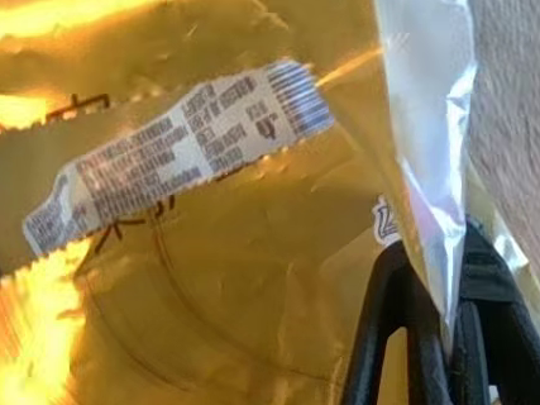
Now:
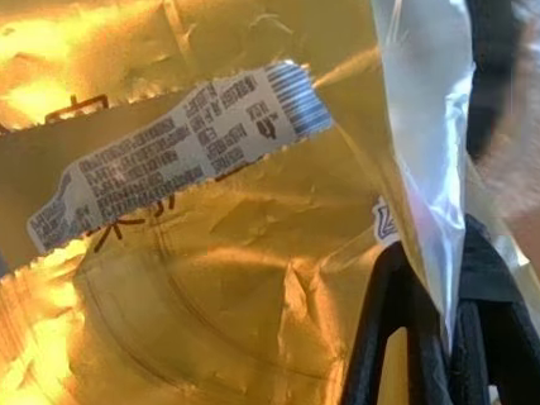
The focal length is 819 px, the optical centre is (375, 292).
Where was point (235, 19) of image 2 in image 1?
moved
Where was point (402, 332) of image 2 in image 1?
on the gripper
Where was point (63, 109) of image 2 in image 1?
moved
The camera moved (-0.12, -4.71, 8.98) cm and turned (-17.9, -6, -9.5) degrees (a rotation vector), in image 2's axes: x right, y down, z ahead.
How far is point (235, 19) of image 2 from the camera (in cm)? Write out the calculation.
Same point in image 1: it moved, so can't triangulate
Depth ~ 11.0 cm
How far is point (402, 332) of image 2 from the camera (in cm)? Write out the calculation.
Same point in image 1: it moves with the camera, so can't triangulate
Depth ~ 11.6 cm
